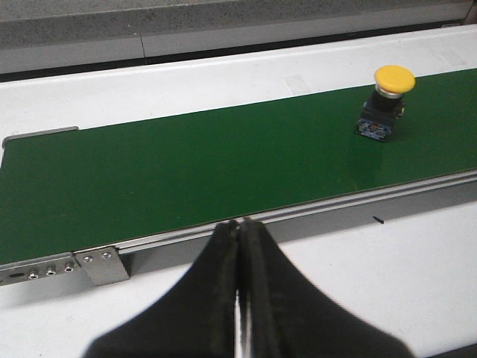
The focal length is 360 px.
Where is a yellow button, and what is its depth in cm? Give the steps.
Pixel: (393, 78)
Edges: (375, 79), (414, 79)
Apparent span = 414 - 375 = 39 px
Physical span ≈ 3.6 cm
Depth = focal length * physical span / apparent span = 360 * 3.6 / 39 = 33.2 cm
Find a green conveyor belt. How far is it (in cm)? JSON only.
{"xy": [88, 188], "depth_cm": 35.8}
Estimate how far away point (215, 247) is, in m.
0.099
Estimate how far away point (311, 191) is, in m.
0.358
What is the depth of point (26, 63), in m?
0.554
